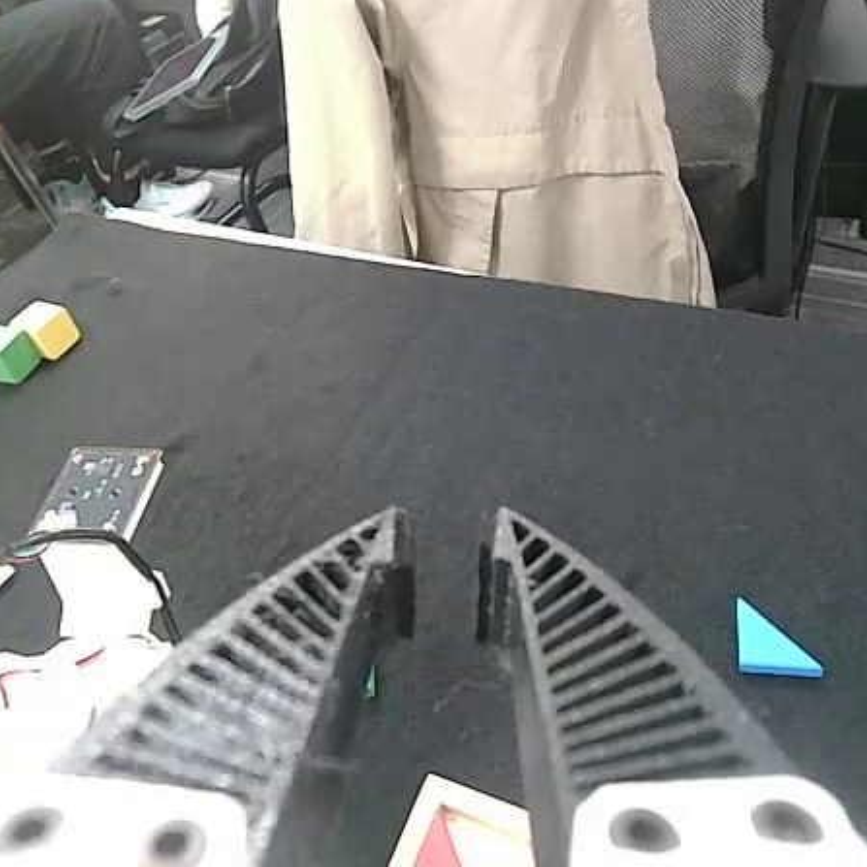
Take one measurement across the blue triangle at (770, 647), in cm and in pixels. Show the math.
Real size ≈ 2.5 cm
Opposite edges: (748, 674), (783, 633)
Apparent size = √((783 - 748)² + (674 - 633)²) = 54 px
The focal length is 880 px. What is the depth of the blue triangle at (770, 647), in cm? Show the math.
Depth = focal length × real size / apparent size = 880 × 2.5 / 54 = 40.7 cm
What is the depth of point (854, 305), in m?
1.30
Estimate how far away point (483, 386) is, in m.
0.54
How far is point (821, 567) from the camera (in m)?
0.41
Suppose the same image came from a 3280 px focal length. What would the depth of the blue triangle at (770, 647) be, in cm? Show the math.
Depth = focal length × real size / apparent size = 3280 × 2.5 / 54 = 151.9 cm
